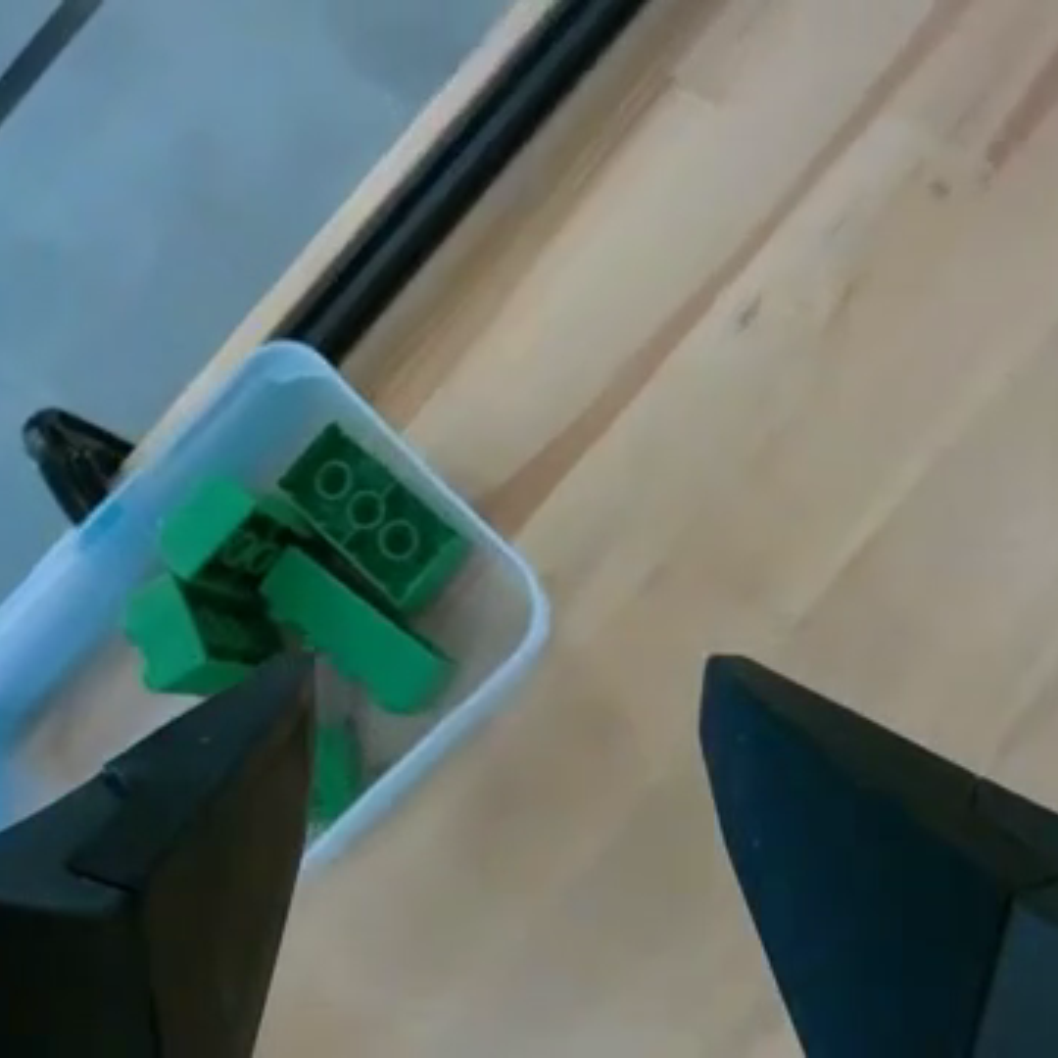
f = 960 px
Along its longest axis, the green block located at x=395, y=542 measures three inches.
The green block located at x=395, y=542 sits thirteen inches from the camera.
